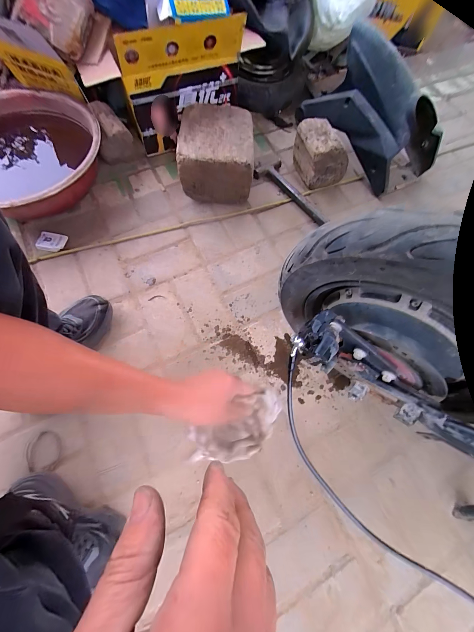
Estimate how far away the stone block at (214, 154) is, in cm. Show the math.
Edges: (212, 104), (212, 203)
Actual size ≈ 27.6 cm
Size in the image = 203 - 104 = 99 px
Focal length ≈ 240 px
Depth = focal length * actual size / size in the image = 240 * 27.6 / 99 = 66.9 cm
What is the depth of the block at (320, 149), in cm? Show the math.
Edges: (320, 118), (320, 188)
Actual size ≈ 20.4 cm
Size in the image = 188 - 118 = 70 px
Depth = focal length * actual size / size in the image = 240 * 20.4 / 70 = 69.9 cm
